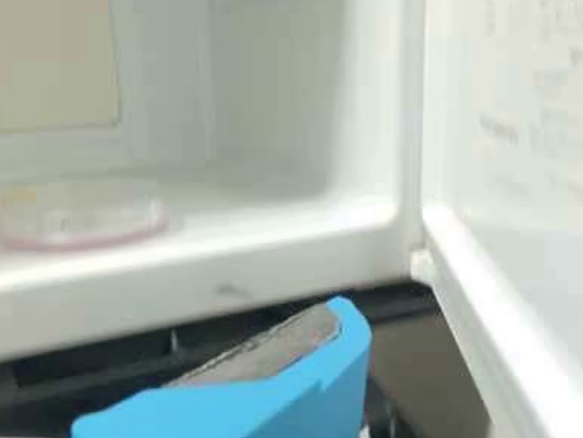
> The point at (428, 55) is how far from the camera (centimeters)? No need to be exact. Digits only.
35
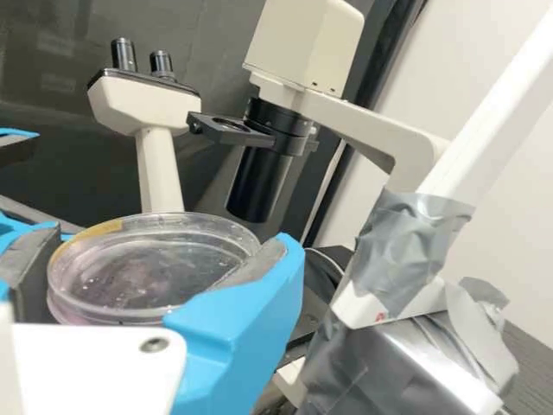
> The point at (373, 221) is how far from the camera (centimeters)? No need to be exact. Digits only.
27
